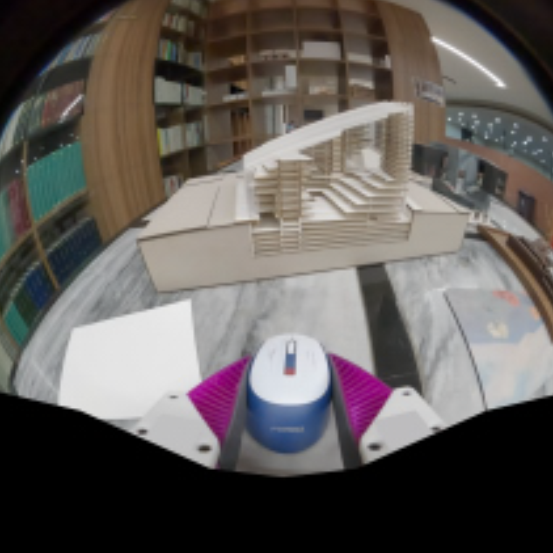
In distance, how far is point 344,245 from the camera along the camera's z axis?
29.9cm

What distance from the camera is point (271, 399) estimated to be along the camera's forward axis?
0.109 m

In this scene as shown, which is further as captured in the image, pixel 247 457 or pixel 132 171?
pixel 132 171

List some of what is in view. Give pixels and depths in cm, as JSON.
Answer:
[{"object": "white rectangular mat", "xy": [121, 370], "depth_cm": 18.8}, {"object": "large wooden architectural model", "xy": [292, 213], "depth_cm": 26.2}]

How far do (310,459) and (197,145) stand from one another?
2.629m

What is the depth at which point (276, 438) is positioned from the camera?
4.61 inches

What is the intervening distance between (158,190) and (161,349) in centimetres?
172.7

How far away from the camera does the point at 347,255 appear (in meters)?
0.310

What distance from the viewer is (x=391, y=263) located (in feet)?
1.077

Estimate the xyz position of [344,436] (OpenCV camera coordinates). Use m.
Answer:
(0.029, 0.070, 0.078)

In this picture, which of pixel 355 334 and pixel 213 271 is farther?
pixel 213 271

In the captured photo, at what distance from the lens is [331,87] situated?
2.162 meters

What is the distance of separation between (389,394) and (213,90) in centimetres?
318.1

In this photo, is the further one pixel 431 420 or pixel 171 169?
pixel 171 169

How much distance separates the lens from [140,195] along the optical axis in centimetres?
134.4

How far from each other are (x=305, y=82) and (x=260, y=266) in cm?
258.3

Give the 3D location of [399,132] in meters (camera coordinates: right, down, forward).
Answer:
(0.163, -0.191, 0.226)

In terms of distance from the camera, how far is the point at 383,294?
273 mm
